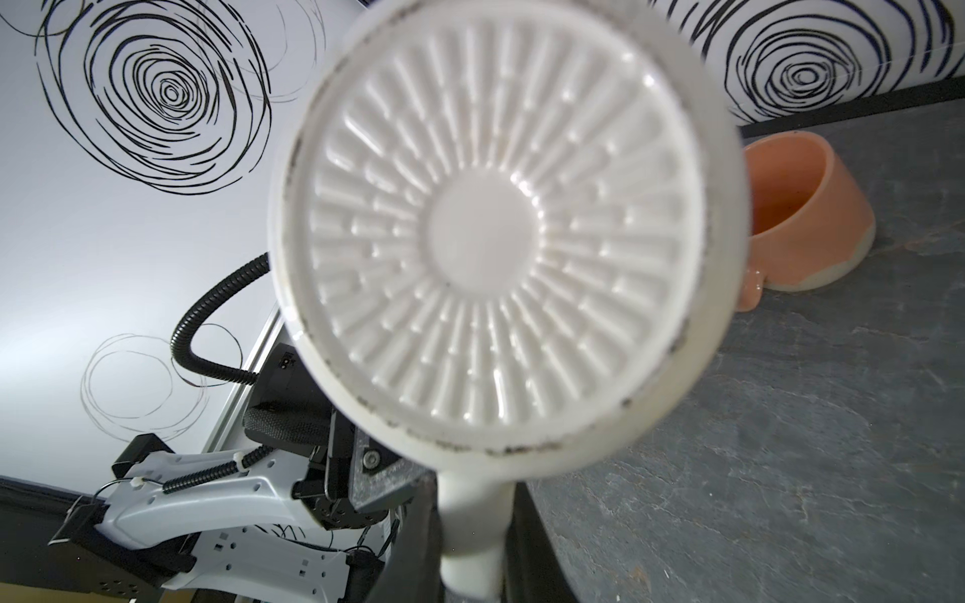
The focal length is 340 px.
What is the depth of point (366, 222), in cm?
7.1
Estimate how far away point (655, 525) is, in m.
0.300
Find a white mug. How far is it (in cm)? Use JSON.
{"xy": [510, 208], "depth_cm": 7.1}
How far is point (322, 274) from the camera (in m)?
0.068
